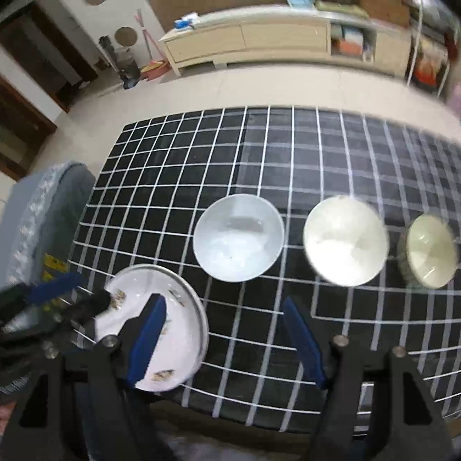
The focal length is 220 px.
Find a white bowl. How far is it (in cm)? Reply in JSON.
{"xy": [238, 237], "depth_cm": 30.9}
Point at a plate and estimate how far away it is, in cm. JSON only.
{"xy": [179, 353], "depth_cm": 28.2}
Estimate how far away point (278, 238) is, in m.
0.257
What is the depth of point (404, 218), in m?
0.259
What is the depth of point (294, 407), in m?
0.222
